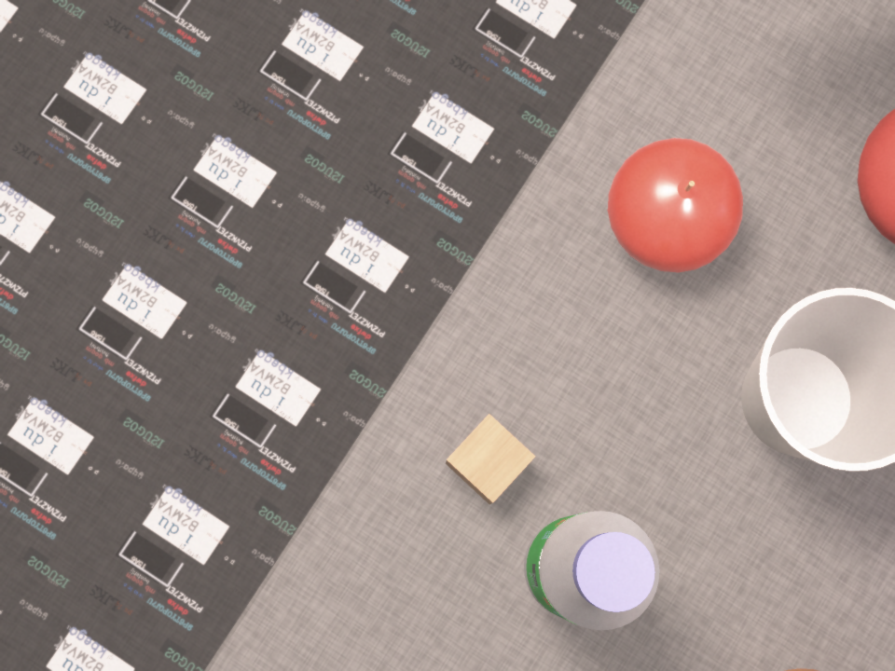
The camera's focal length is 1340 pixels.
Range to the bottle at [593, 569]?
Roughly 51.3 centimeters.

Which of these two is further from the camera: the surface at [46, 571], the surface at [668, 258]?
The surface at [46, 571] is more distant.

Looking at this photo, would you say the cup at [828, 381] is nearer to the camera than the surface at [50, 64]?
Yes

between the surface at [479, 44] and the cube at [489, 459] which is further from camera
The surface at [479, 44] is more distant.

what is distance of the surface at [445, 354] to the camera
66.1 centimeters.

